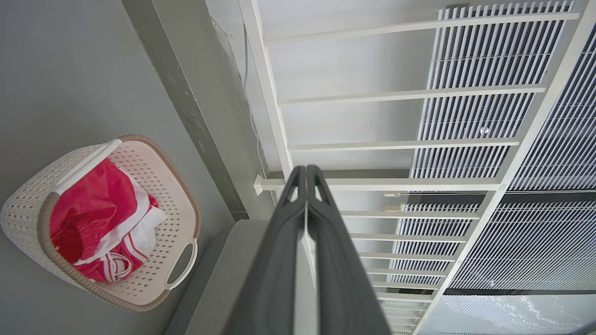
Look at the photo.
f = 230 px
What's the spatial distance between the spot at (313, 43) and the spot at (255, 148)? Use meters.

0.505

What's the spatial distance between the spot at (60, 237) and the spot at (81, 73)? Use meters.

0.295

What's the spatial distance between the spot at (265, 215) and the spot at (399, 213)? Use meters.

0.641

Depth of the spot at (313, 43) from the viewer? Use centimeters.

85.1

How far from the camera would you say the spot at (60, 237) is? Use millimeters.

350

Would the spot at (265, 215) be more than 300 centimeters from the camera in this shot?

no

